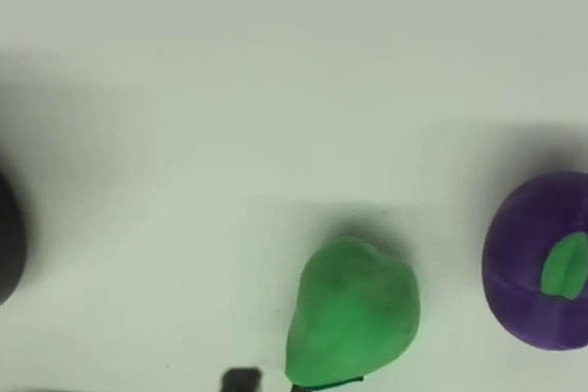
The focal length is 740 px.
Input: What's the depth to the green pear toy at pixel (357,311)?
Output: ~33.8 cm
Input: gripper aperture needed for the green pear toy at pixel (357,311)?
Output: ~5.9 cm
